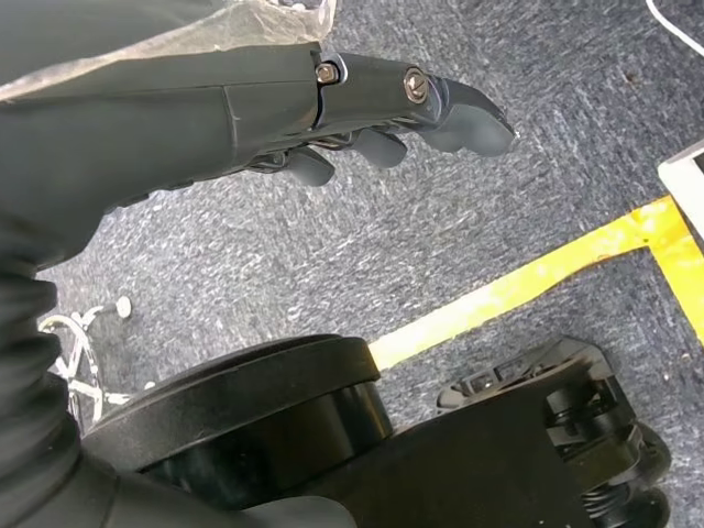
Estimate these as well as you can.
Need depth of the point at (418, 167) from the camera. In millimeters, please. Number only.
696

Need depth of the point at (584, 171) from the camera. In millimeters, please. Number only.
570

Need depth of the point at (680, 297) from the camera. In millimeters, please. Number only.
513

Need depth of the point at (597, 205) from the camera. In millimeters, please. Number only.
561

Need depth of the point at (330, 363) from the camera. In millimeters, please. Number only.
155

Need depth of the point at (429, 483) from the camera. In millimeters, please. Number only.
147

